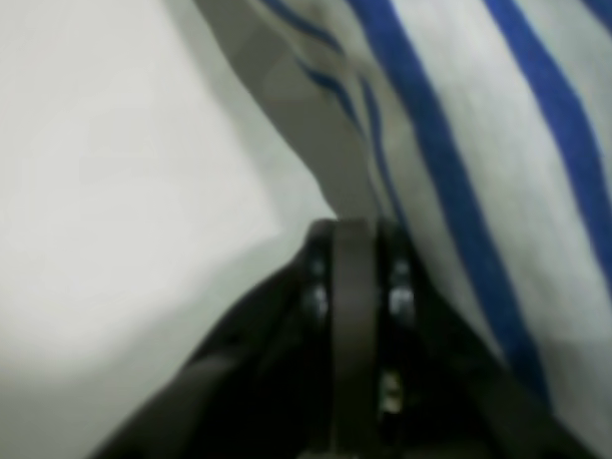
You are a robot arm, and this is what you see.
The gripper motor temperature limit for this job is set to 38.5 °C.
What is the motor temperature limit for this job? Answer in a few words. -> 38.5 °C
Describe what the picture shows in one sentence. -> A dark gripper at the bottom of the frame is close to a white fabric with blue stripes, next to a plain pale surface.
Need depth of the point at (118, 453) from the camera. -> about 6.3 cm
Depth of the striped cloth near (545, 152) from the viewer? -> about 9.9 cm
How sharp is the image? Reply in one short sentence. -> The image is soft and blurry, especially around the bottom.
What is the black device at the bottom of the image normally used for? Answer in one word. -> Gripping
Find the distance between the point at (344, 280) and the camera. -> about 9.3 cm
